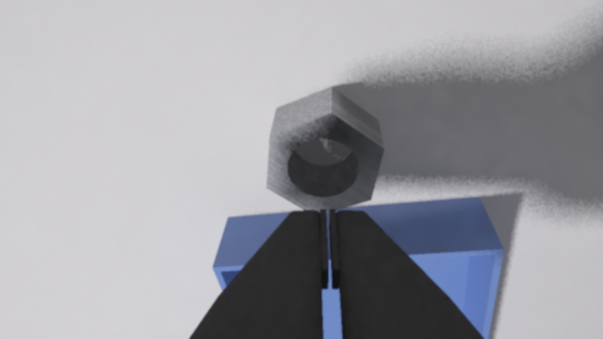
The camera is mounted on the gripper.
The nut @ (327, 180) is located 22 millimetres from the end effector's fingertips.
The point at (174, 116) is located 60 millimetres from the end effector's fingertips.
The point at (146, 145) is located 69 millimetres from the end effector's fingertips.
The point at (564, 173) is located 84 millimetres from the end effector's fingertips.
